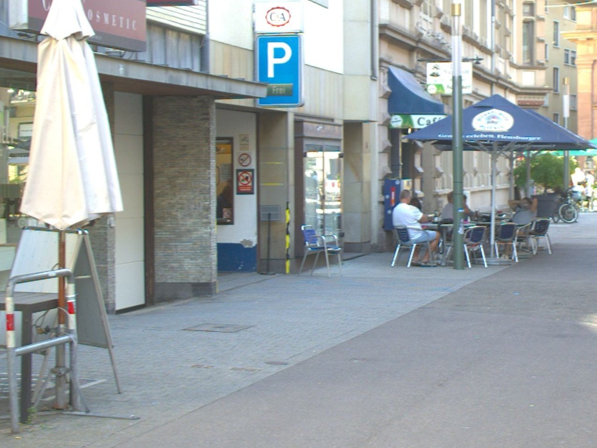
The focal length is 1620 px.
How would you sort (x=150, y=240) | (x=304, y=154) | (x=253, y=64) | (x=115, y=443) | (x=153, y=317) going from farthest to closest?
(x=304, y=154) → (x=253, y=64) → (x=150, y=240) → (x=153, y=317) → (x=115, y=443)

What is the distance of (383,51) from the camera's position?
98.8 feet

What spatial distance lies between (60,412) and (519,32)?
44.8 m

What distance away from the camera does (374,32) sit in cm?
2960

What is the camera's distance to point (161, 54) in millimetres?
18898

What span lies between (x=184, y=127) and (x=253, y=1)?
278 centimetres

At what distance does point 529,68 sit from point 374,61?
2872 cm

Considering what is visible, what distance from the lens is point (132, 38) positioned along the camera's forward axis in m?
15.5

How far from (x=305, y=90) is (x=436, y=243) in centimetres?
582

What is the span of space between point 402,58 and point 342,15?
5009mm

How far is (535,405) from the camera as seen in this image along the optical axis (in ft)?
37.4

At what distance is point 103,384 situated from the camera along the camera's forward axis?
12.0m

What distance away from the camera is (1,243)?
53.1 feet

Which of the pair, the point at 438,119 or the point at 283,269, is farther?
the point at 438,119

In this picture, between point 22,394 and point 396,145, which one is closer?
point 22,394

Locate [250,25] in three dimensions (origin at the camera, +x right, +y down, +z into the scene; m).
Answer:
(-0.67, -2.77, 22.71)

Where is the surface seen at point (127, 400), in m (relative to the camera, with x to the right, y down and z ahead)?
(-1.20, 1.22, 11.30)

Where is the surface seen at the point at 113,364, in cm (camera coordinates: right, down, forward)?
(-151, 113, 1322)

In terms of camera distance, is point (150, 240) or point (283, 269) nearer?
point (150, 240)

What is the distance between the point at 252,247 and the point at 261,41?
387cm

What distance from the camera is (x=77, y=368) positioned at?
1296 cm

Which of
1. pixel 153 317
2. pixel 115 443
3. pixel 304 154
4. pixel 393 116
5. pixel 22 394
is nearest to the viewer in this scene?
pixel 115 443

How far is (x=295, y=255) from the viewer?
25.5 m
